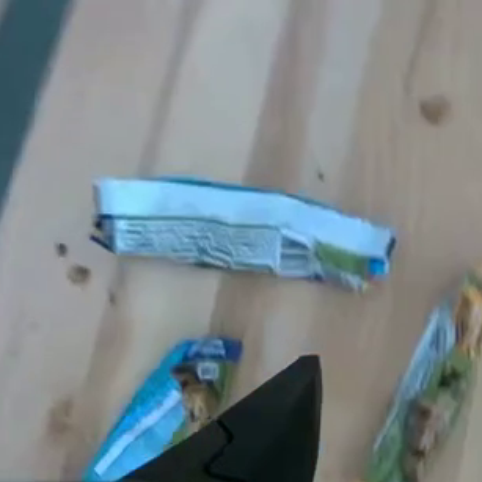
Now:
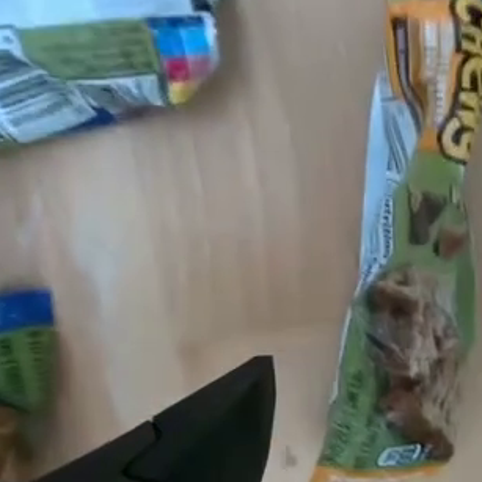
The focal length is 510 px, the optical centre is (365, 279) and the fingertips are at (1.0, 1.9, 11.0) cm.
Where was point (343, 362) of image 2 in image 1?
[388, 429]
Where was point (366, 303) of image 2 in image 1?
[407, 406]
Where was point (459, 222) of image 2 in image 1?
[465, 384]
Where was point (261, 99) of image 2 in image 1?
[385, 297]
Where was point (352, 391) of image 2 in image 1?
[388, 446]
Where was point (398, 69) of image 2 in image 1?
[457, 314]
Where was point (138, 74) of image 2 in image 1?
[354, 274]
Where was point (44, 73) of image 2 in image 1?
[312, 255]
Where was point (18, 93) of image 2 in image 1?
[290, 256]
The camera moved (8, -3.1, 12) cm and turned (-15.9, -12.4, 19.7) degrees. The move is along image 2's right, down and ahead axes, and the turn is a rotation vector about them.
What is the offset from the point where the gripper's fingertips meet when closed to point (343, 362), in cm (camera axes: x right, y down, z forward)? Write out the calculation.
Match in image 1: (388, 429)
Lens distortion: small
Corrected for the turn = (388, 429) rotated by (15.9, 12.4, -19.7) degrees = (523, 253)
Parallax in x = 523 - 343 = 180 px
Pixels from centre = 523 - 365 = 158 px
Depth = (focal length * move right - pixels from centre * move ahead) / parallax = (510 * 8 - 158 * 12) / 180 = (4080 - 1896) / 180 = 2184 / 180 = 12.1 cm
Right of the camera = (x - centre x) * depth / focal length = (343 - 365) * 12.1 / 510 = -0.5 cm
Down from the camera = (y - centre y) * depth / focal length = (362 - 279) * 12.1 / 510 = 2.0 cm
Offset = (right, down, depth) - fingertips = (-0.5, 2.0, 12.1) - (1.0, 1.9, 11.0) = (-1.5, 0.1, 1.1) cm
Would closing now pinch that exact spot? maybe
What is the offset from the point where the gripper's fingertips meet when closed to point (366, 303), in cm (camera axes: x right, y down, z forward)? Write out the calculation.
Match in image 1: (407, 406)
Lens distortion: small
Corrected for the turn = (407, 406) rotated by (15.9, 12.4, -19.7) degrees = (536, 225)
Parallax in x = 536 - 366 = 170 px
Pixels from centre = 536 - 365 = 171 px
Depth = (focal length * move right - pixels from centre * move ahead) / parallax = (510 * 8 - 171 * 12) / 170 = (4080 - 2052) / 170 = 2028 / 170 = 11.9 cm
Right of the camera = (x - centre x) * depth / focal length = (366 - 365) * 11.9 / 510 = 0.0 cm
Down from the camera = (y - centre y) * depth / focal length = (303 - 279) * 11.9 / 510 = 0.6 cm
Offset = (right, down, depth) - fingertips = (0.0, 0.6, 11.9) - (1.0, 1.9, 11.0) = (-1.0, -1.3, 0.9) cm
Would closing now pinch that exact spot? maybe
